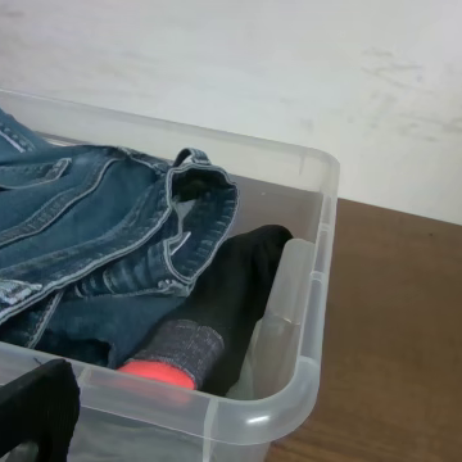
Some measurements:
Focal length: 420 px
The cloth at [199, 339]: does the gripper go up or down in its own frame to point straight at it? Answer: down
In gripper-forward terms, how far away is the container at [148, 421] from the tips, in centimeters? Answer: 2.1
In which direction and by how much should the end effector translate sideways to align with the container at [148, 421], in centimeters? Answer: left: 3.9
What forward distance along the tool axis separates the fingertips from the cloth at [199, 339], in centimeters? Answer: 10.0
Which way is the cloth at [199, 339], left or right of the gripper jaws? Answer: left
